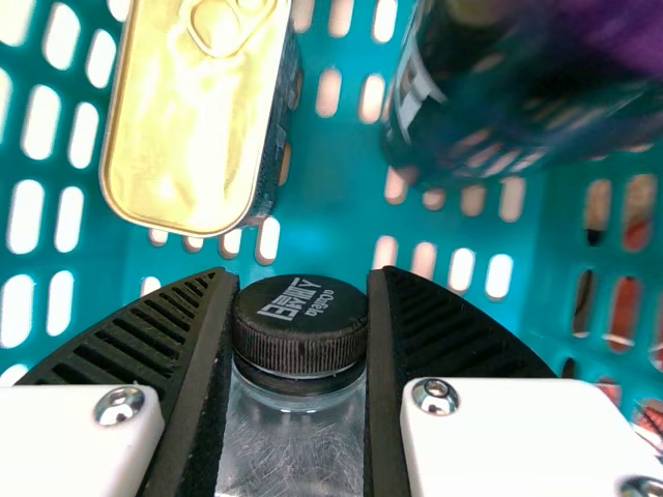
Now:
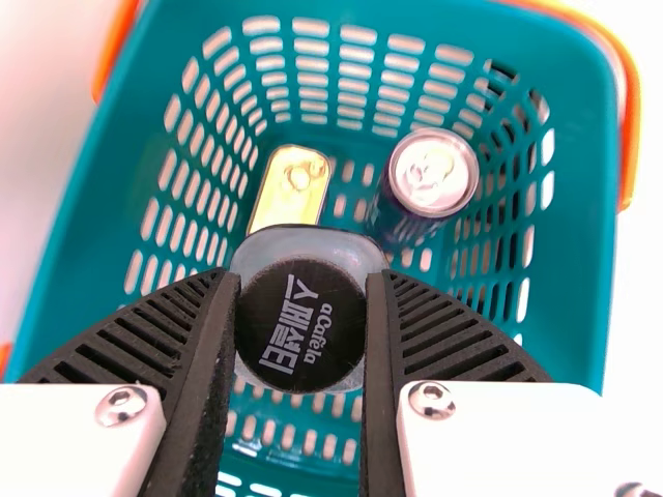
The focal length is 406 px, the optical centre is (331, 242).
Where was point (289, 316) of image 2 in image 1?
moved
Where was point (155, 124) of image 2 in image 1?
out of view
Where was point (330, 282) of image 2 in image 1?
moved
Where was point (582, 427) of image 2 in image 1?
on the gripper
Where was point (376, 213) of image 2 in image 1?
[420, 93]
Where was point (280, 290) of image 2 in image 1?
moved
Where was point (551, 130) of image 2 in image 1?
out of view
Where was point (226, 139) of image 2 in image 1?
out of view
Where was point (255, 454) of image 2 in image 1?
out of view
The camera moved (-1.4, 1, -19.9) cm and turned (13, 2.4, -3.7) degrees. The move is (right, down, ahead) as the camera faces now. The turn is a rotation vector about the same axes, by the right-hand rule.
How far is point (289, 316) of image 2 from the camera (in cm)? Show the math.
Same point in image 1: it moved, so can't triangulate
Estimated depth ≈ 11.4 cm
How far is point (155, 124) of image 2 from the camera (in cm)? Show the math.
Same point in image 1: out of view, so can't triangulate
Estimated depth ≈ 23.8 cm
